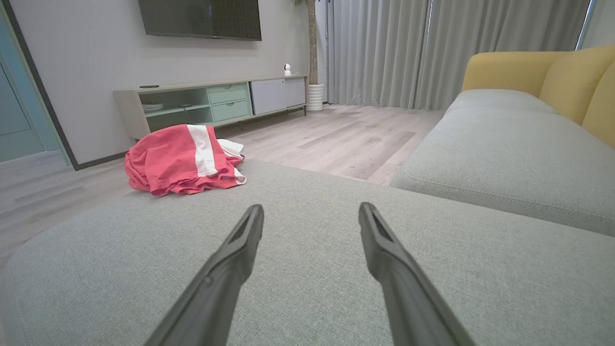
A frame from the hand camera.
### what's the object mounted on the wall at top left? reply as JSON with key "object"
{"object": "TV"}

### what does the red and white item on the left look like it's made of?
soft fabric

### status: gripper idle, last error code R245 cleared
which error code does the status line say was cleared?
R245

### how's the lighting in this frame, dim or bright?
The scene is bright and evenly lit.

### Looking at this photo, what's the depth of the point at (501, 50)? No need to be exact.
roughly 2.6 meters

